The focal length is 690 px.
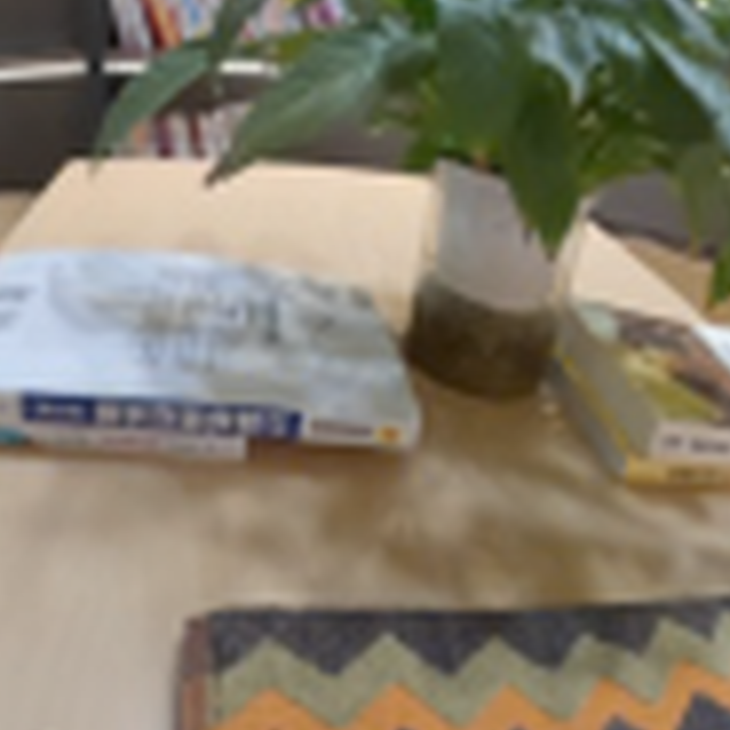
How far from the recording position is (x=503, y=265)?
386 millimetres

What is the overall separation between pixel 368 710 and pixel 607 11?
0.847ft

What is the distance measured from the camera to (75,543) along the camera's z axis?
262 mm

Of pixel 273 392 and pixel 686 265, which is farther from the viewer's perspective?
pixel 686 265

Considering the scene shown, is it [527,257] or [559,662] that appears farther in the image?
[527,257]

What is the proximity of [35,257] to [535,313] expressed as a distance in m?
0.323

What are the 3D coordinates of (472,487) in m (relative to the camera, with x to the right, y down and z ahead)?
(0.055, 0.058, 0.340)

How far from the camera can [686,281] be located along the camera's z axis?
0.888m

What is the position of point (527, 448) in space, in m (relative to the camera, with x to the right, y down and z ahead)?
(0.092, 0.043, 0.381)

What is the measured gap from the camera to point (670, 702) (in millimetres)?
224

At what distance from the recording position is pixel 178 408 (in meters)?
0.310

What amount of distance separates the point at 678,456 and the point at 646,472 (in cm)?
2.2

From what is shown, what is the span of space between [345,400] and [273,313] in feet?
0.304

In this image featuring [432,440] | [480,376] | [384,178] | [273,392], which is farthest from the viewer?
[384,178]

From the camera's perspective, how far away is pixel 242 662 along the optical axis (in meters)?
0.211

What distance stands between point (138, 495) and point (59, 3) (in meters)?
1.756

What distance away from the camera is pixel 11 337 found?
0.337m

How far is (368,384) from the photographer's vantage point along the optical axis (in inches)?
13.69

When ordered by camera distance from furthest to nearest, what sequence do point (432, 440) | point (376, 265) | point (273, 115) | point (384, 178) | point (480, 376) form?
point (384, 178) > point (376, 265) > point (480, 376) > point (432, 440) > point (273, 115)

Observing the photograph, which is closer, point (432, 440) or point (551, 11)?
point (551, 11)

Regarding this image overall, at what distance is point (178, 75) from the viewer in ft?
1.159

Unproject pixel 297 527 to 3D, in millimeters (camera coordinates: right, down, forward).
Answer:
(-28, 70, 295)

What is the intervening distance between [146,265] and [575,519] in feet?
0.985
